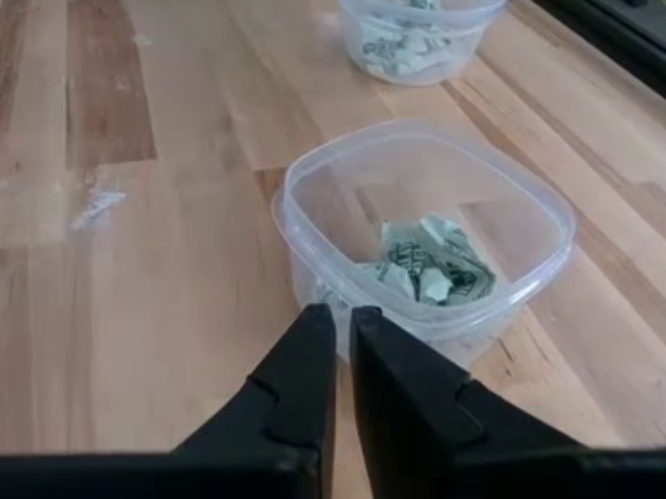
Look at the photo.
The distance between the camera and point x=313, y=401 comes out to 69 mm.
The estimated depth of point x=519, y=336 from the camera is 231 mm.
Seen from the camera, point x=230, y=180 lies further off than point x=282, y=341 by about 190 mm.
The distance between the camera and point x=243, y=27 comes out to 396 mm.
The segment joining point x=230, y=180 and point x=282, y=341 has a length of 201 mm.
